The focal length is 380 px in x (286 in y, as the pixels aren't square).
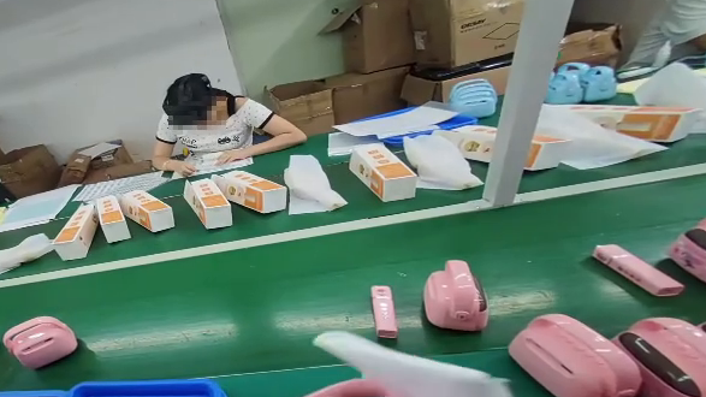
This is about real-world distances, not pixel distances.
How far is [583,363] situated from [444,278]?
0.19 metres

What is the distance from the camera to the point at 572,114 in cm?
139.9

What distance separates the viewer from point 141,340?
0.63 m

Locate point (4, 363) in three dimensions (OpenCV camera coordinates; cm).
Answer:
(-69.8, 47.4, 56.3)

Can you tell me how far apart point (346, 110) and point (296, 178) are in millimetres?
2171

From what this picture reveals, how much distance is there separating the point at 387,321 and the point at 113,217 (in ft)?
2.59

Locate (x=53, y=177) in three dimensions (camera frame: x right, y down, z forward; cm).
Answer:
(-260.4, -31.8, 279.6)

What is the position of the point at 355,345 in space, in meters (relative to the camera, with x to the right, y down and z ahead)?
(0.003, 0.108, 0.224)

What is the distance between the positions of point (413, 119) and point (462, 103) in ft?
0.60

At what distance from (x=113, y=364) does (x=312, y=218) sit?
26.04 inches

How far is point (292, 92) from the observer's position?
10.011ft

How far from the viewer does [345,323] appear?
0.69 m

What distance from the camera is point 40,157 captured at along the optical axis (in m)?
2.59

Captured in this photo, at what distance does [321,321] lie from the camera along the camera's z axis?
0.69 m

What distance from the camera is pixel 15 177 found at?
2425 millimetres

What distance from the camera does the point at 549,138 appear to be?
1.17 meters

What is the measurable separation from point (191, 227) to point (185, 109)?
0.61 m

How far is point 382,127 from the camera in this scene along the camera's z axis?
1.50m
